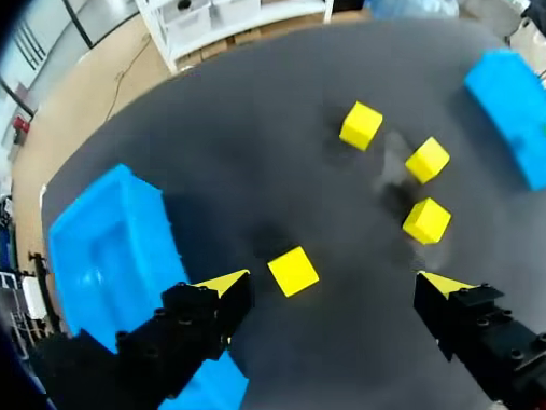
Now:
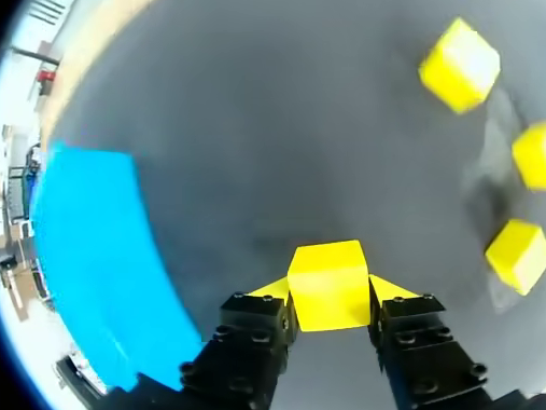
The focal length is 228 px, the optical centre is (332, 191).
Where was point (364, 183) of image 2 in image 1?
[315, 197]
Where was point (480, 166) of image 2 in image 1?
[384, 178]
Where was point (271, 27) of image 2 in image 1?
[255, 116]
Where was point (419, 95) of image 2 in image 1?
[340, 145]
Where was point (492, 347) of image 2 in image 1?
hidden
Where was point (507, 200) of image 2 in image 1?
[409, 193]
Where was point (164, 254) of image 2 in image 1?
[190, 259]
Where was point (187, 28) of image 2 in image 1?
[199, 112]
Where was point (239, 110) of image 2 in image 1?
[242, 164]
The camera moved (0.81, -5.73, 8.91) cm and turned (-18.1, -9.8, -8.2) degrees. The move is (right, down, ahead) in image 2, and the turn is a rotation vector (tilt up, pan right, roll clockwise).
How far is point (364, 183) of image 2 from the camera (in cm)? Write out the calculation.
In image 1: (315, 197)
Lens distortion: small
Without the rotation = (315, 197) rotated by (18.1, 9.8, 8.2) degrees = (359, 123)
Shift in y = 123 - 183 = -60 px
Pixels from centre = 123 - 191 = -68 px
Depth = (focal length · move down - pixels from centre · move ahead) / shift = (228 · (-5.73) - (-68) · 8.91) / (-60) = (-1306.44 - (-605.88)) / (-60) = -700.56 / (-60) = 11.7 cm
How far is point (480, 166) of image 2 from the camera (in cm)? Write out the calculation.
In image 1: (384, 178)
Lens distortion: too large to triangulate
Depth by eye ≈ 11.5 cm
